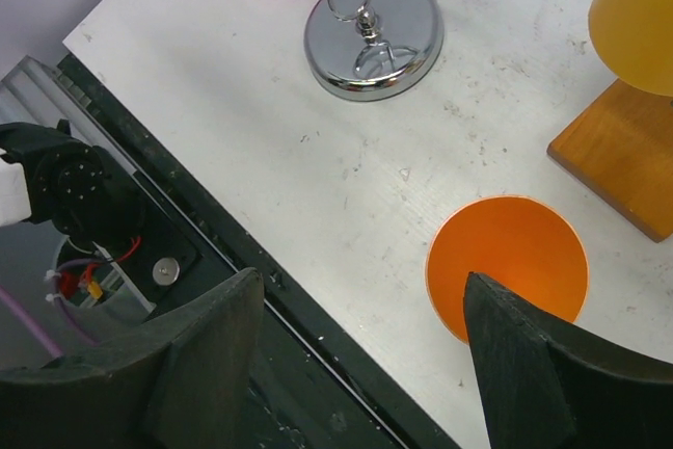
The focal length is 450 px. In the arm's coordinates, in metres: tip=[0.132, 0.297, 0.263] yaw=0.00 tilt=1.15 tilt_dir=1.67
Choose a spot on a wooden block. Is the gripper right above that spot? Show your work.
Wooden block: pixel (653, 160)
Spot straight below the gripper: (432, 318)
Offset right in the image ≈ 0.189 m
Offset up in the image ≈ 0.122 m
Image right, in the arm's axes = (cos(yaw), sin(yaw)) = (cos(0.00), sin(0.00)) = (1.000, 0.000)
Image up, in the arm's axes = (-sin(yaw), cos(yaw)) = (0.000, 1.000)
Move = offset right * image right + offset up * image up = 0.189 * (1.000, 0.000) + 0.122 * (0.000, 1.000) = (0.189, 0.122) m
Goal = tip + move = (0.132, 0.297) + (0.189, 0.122) = (0.321, 0.419) m
Length of the move = sqrt(0.189^2 + 0.122^2) = 0.225 m
Lined up (within 0.02 m)? 0.225 >= 0.02, so no
